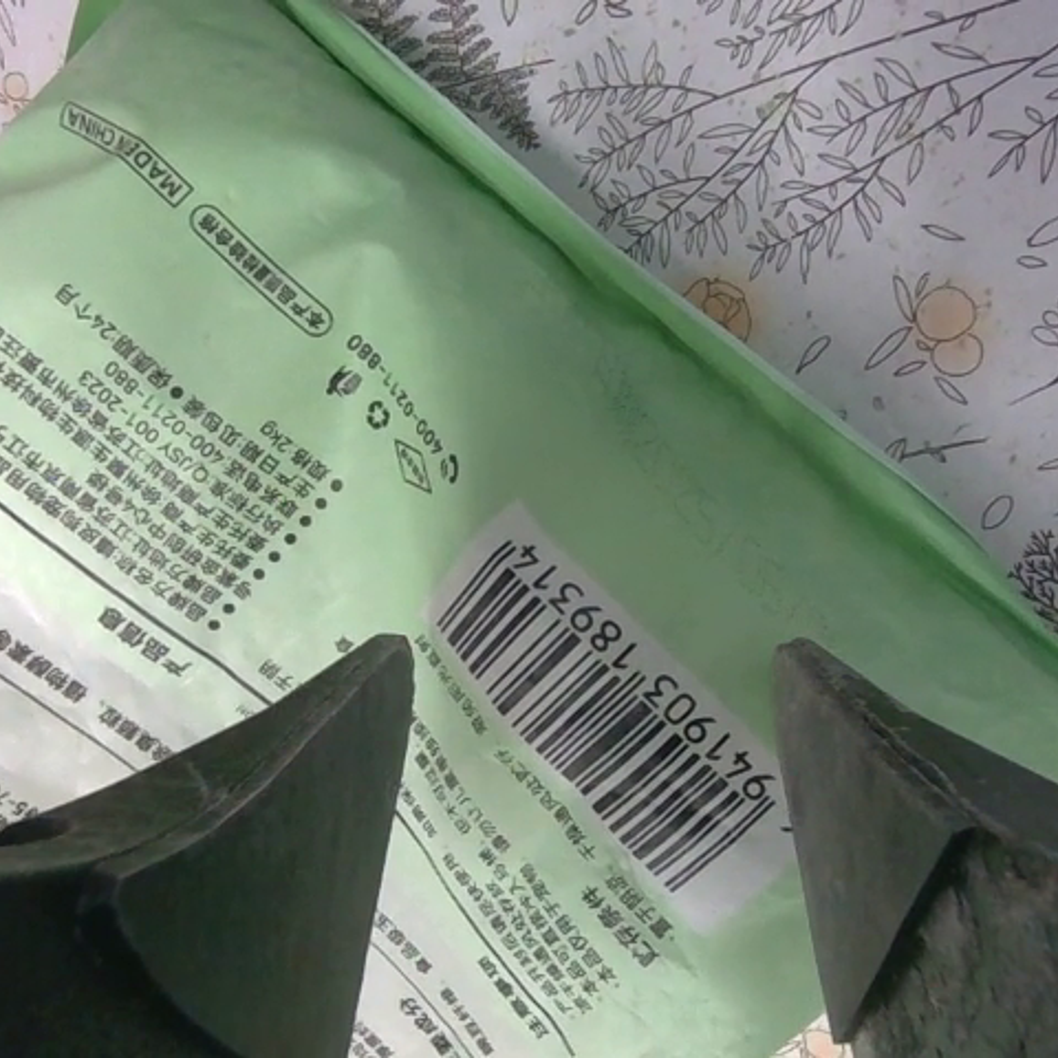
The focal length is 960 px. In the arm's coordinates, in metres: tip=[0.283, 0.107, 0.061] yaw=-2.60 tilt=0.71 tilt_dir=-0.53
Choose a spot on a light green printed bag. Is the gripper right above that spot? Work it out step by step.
Light green printed bag: pixel (232, 397)
Spot straight below the gripper: (618, 631)
Error right in the image ≈ -0.063 m
Error up in the image ≈ 0.039 m
Image right, in the arm's axes = (cos(yaw), sin(yaw)) = (cos(-2.60), sin(-2.60)) = (-0.857, -0.516)
Image up, in the arm's axes = (-sin(yaw), cos(yaw)) = (0.516, -0.857)
Move = error right * image right + error up * image up = -0.063 * (-0.857, -0.516) + 0.039 * (0.516, -0.857) = (0.074, -0.001) m
Goal = tip + move = (0.283, 0.107) + (0.074, -0.001) = (0.357, 0.106) m
Distance to move = sqrt(0.074^2 + (-0.001)^2) = 0.074 m
Lined up (within 0.02 m)? 0.074 >= 0.02, so no
